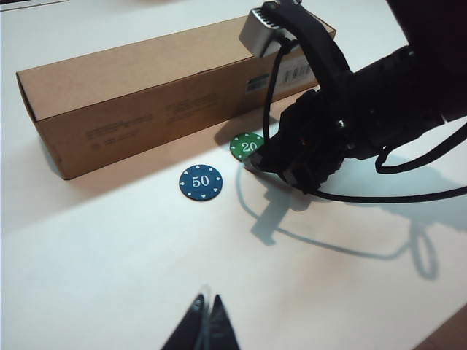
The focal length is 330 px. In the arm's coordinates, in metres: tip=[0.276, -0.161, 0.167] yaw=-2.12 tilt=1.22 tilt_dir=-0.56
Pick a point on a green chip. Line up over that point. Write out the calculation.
Green chip: pixel (247, 146)
Spot straight below the gripper: below the picture
Offset right in the picture ≈ 0.019 m
Offset up in the picture ≈ 0.200 m
Picture right, in the arm's axes = (cos(yaw), sin(yaw)) = (cos(-2.12), sin(-2.12)) = (-0.522, -0.853)
Picture up, in the arm's axes = (-sin(yaw), cos(yaw)) = (0.853, -0.522)
Move = offset right × picture right + offset up × picture up = 0.019 × (-0.522, -0.853) + 0.200 × (0.853, -0.522) = (0.161, -0.121) m
Goal = tip + move = (0.276, -0.161) + (0.161, -0.121) = (0.437, -0.282) m
Distance to move = √(0.161² + (-0.121)²) = 0.201 m
Already lined up (within 0.02 m)? 0.201 ≥ 0.02, so no
